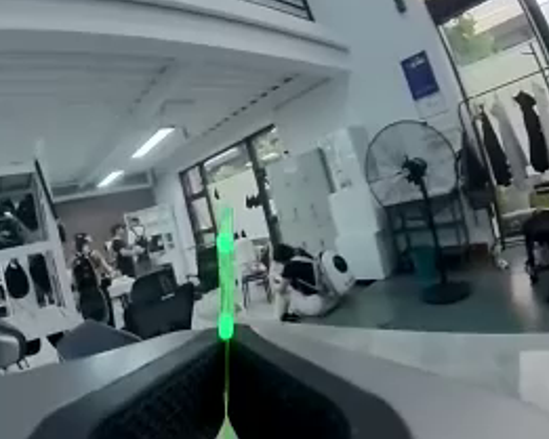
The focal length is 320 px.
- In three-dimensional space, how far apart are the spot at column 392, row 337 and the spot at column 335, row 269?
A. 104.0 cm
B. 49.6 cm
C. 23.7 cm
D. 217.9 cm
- D.
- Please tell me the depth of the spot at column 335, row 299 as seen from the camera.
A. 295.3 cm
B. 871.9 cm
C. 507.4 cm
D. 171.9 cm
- A.
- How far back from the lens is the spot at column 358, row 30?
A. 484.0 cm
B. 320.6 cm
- B.
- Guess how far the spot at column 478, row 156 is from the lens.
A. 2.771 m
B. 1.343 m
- A.
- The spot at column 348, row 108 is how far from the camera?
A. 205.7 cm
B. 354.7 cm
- B.
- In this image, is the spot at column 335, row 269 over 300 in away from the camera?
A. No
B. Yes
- A.
